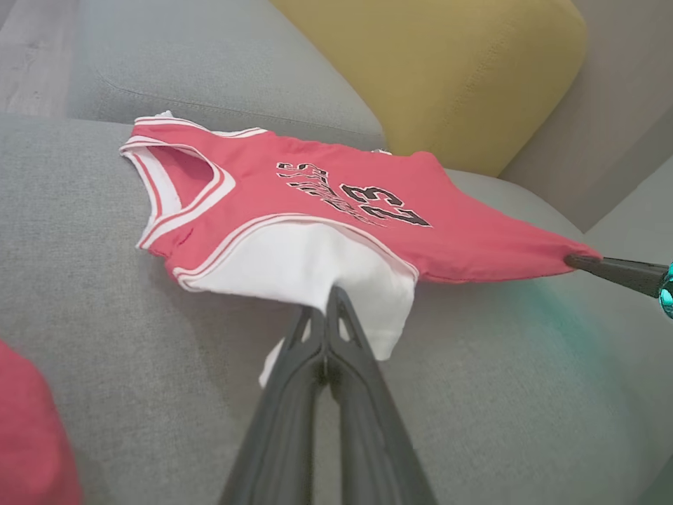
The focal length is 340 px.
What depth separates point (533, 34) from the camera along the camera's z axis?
60.8cm

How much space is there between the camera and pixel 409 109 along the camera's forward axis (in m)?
0.74

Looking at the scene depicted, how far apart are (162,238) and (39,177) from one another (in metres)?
0.14

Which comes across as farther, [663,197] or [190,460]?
[663,197]

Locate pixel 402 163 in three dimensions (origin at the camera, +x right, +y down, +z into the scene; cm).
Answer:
(9.4, -12.8, 49.9)

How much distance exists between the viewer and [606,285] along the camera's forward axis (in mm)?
515

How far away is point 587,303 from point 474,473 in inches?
12.96

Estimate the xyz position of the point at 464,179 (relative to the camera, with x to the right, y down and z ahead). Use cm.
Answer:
(22.4, -12.7, 61.5)

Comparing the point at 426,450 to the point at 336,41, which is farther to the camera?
the point at 336,41

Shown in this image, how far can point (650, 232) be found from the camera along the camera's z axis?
2.827ft

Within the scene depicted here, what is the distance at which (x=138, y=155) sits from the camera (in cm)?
29.7

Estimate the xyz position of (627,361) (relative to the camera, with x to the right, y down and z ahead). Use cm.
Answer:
(34.6, 12.9, 40.1)

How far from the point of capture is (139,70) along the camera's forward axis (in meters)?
0.48

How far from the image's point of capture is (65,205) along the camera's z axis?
0.769ft

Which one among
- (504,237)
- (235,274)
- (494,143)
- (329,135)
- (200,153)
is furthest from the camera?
(494,143)

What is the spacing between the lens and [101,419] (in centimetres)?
15.7

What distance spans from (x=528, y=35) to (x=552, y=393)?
60.4cm

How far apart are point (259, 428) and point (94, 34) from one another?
2.327ft

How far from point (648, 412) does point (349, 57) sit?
3.032 feet

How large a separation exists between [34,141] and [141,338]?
221 millimetres

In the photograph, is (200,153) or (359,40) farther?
(359,40)

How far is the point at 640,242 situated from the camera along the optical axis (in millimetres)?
879

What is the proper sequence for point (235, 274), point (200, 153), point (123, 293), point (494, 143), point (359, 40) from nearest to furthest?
point (235, 274), point (123, 293), point (200, 153), point (494, 143), point (359, 40)
